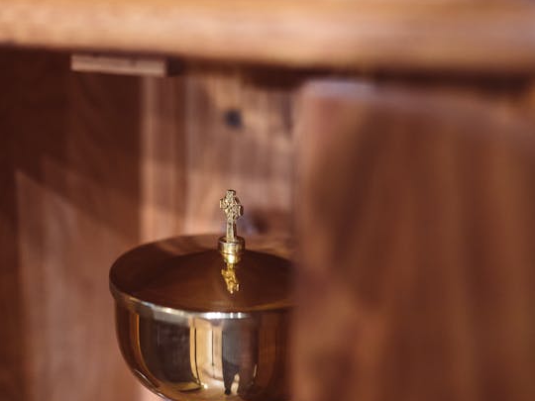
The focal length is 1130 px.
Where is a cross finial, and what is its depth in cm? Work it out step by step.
Pixel: (231, 213)
Edges: (231, 189), (231, 242)
Apparent size = 242 - 189 = 53 px
True size ~ 2.9 cm
Distance = focal length * true size / apparent size = 1130 * 2.9 / 53 = 61.8 cm
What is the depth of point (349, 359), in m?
0.457
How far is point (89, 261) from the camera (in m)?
0.791
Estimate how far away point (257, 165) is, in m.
0.785
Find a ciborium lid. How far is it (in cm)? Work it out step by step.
Pixel: (206, 273)
Edges: (111, 279), (291, 267)
Apparent size = sqrt((291 - 111)**2 + (279 - 267)**2) = 180 px
True size ~ 9.6 cm
Distance = focal length * true size / apparent size = 1130 * 9.6 / 180 = 60.3 cm
